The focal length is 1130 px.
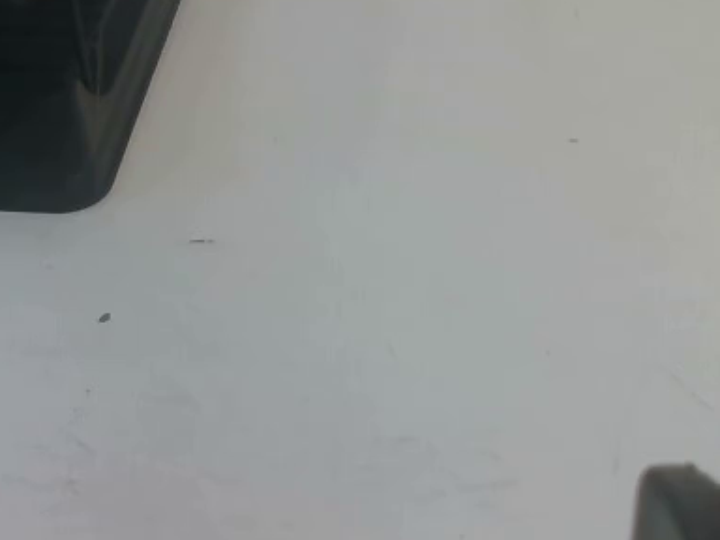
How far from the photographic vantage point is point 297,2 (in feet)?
1.761

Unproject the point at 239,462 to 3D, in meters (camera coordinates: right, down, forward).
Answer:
(-0.032, 0.052, 0.302)

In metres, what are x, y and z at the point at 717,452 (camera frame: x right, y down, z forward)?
(0.095, 0.049, 0.309)

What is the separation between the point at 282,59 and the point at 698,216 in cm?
18.9

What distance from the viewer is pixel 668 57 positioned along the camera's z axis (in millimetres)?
493

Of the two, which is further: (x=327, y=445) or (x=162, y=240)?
(x=162, y=240)

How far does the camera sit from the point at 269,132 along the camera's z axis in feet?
1.452

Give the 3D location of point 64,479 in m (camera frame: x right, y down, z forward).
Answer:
(-0.079, 0.056, 0.296)

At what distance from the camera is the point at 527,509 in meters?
0.291

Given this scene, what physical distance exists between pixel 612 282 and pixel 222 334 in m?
0.125

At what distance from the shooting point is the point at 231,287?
363 millimetres

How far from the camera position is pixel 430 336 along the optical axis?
0.345m

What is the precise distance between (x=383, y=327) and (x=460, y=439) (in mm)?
52

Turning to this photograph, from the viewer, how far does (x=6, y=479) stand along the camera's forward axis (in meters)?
0.295

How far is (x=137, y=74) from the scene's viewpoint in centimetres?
45.6

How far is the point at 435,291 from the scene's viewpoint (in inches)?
14.29

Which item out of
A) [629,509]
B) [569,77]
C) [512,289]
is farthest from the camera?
[569,77]

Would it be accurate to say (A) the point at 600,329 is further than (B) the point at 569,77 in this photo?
No

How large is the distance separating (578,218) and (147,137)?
0.166 meters

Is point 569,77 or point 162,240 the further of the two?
point 569,77

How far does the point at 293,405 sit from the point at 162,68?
0.217 metres

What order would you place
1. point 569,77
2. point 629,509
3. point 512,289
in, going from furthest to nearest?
point 569,77, point 512,289, point 629,509

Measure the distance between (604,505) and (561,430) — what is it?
28 mm
